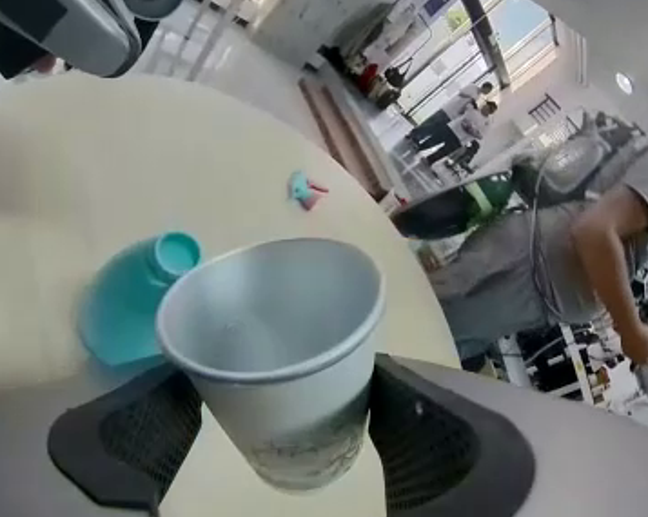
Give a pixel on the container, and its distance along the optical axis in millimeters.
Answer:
(129, 296), 114 millimeters

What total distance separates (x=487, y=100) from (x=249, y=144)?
5.02 meters

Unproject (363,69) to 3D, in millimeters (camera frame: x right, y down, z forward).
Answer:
(743, -3047, 3895)

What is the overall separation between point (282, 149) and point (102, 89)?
0.33m

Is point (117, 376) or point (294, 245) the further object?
point (117, 376)

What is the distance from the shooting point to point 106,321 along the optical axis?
0.13m

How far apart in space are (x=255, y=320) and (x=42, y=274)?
0.21m

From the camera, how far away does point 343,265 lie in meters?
0.10

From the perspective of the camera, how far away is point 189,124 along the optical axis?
0.35 meters

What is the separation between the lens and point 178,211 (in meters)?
0.28

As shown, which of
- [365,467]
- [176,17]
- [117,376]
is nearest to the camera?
[117,376]

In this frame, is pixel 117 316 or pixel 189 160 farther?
pixel 189 160

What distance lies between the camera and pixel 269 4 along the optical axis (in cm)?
251.6

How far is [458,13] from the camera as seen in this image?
3.56 metres

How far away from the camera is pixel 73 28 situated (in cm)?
5.5

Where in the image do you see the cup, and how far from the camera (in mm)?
[276,349], 100 mm

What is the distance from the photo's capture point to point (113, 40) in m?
0.07

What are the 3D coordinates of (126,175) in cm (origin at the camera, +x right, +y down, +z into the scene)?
(-21.7, -8.9, 24.5)

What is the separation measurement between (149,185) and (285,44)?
3.92m
